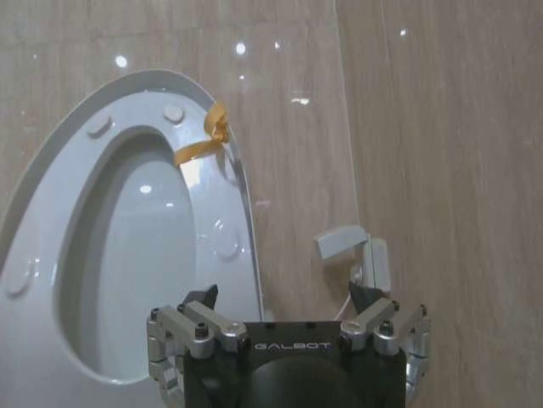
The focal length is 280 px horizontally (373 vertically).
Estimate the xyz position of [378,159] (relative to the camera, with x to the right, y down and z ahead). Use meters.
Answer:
(0.246, -0.087, 0.658)

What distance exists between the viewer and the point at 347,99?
0.78 metres

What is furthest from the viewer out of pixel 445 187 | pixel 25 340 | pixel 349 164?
pixel 349 164

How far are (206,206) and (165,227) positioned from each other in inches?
4.20

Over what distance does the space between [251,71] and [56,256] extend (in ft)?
1.89

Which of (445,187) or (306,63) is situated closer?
(445,187)

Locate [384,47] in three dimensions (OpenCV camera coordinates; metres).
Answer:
(0.237, -0.262, 0.597)

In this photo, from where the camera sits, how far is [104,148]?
460mm

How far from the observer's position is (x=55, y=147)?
0.47m

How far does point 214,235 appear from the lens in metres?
0.38

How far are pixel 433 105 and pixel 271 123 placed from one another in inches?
16.42

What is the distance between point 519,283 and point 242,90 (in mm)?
670

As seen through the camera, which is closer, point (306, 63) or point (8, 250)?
point (8, 250)

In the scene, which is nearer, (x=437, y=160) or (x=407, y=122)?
(x=437, y=160)

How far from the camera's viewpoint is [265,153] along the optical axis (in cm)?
75.2

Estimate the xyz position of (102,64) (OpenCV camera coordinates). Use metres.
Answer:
(-0.488, -0.302, 0.764)

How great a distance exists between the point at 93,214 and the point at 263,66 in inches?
20.80

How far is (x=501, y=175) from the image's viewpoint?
0.33 meters

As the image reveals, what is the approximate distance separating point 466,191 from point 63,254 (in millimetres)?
592

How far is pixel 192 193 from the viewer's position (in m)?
0.42

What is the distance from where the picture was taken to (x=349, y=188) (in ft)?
2.44

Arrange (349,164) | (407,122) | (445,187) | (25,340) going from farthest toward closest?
(349,164) > (407,122) > (445,187) > (25,340)

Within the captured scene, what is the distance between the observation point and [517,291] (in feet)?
1.06
